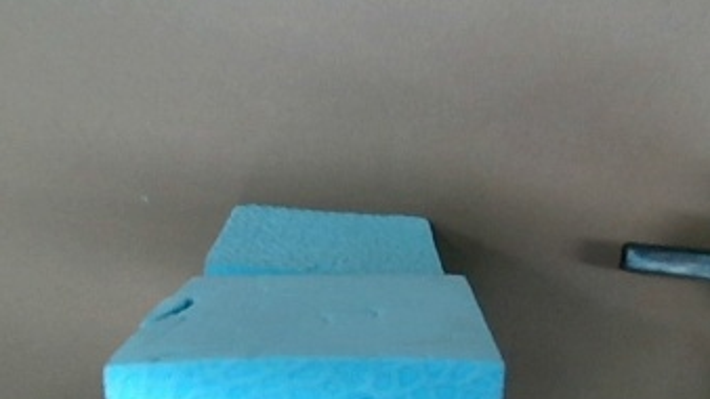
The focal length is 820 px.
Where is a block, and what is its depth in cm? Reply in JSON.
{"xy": [265, 240], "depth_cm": 19.9}
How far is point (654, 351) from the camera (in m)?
0.264
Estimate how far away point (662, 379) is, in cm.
26.6
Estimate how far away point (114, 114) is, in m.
0.241
